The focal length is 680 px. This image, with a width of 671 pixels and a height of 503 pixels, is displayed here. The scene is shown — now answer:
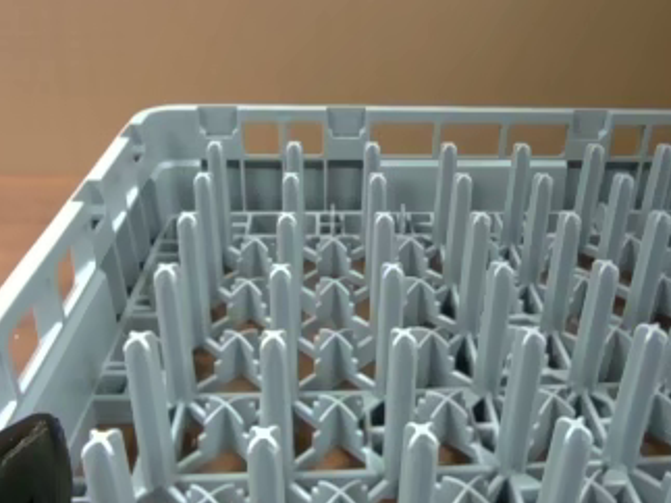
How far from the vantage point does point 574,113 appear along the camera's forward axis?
0.492 m

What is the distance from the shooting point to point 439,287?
1.490ft

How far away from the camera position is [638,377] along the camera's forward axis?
0.976 ft

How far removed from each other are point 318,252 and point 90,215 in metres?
0.152

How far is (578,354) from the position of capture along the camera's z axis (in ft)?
1.157

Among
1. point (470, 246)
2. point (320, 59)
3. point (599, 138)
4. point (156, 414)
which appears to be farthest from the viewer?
point (320, 59)

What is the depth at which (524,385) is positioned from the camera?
0.969 ft

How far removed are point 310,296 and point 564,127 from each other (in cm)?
24.4

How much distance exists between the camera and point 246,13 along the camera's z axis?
0.555 metres

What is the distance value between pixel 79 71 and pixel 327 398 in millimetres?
395

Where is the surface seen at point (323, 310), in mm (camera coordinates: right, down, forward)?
(-6, 35, 413)

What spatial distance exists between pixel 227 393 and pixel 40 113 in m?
0.363

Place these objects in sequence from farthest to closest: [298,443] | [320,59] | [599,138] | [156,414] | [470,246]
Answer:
[320,59] > [599,138] > [470,246] > [298,443] > [156,414]

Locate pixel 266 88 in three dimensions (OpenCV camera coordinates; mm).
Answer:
(-59, -143, 588)

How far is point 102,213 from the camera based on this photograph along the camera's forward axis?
384 millimetres

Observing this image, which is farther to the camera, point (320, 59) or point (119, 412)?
point (320, 59)

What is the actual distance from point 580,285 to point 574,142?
0.131 meters

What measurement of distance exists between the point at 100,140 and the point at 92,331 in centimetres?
30.1

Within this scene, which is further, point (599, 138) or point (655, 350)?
point (599, 138)

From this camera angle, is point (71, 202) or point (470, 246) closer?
point (71, 202)

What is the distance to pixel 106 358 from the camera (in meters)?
0.378

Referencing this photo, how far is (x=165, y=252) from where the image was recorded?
1.580ft

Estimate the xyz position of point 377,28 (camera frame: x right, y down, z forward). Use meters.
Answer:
(0.036, -0.190, 0.559)
